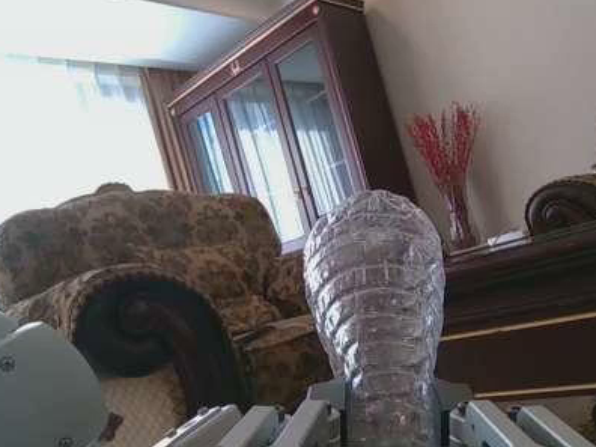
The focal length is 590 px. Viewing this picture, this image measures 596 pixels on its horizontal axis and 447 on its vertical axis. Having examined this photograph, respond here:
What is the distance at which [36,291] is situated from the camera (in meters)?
1.566

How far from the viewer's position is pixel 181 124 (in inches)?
162.37

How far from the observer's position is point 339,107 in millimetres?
3118

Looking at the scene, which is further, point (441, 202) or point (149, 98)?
point (149, 98)

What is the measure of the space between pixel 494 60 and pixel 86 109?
254.2 cm

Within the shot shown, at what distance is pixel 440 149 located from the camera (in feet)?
9.702

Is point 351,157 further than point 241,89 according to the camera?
No

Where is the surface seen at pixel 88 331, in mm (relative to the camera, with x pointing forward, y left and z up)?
(1051, 363, -190)

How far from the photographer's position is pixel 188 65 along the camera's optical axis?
14.224ft

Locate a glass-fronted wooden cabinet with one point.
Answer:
[277,139]

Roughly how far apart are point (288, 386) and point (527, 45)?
2.235 metres

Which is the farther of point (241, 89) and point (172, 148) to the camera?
point (172, 148)

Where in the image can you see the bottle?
[374,304]

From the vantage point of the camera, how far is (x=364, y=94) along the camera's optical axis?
3226 mm

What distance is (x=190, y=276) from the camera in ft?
5.744

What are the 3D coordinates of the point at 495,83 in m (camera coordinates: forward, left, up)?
(2.906, -0.992, 0.703)

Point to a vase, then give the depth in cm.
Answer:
(459, 221), 291.3 cm

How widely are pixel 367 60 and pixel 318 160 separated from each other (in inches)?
24.31

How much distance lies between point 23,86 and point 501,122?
2771 millimetres

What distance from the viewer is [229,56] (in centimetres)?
363.0
